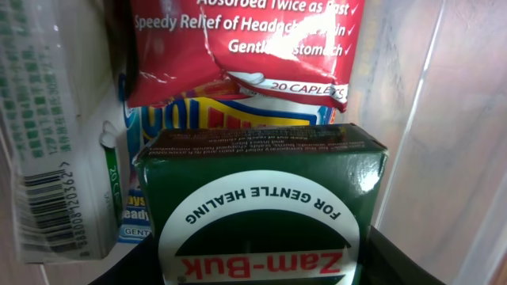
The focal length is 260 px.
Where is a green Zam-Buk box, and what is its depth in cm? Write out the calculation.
Position in the image: (261, 198)
Endpoints: (147, 204), (373, 204)
Apparent span = 373 - 147 = 226 px
Actual span ≈ 5.9 cm
Distance = focal length * actual span / apparent span = 260 * 5.9 / 226 = 6.8 cm
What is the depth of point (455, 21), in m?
0.126
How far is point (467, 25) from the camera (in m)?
0.127
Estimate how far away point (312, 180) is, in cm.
6.5
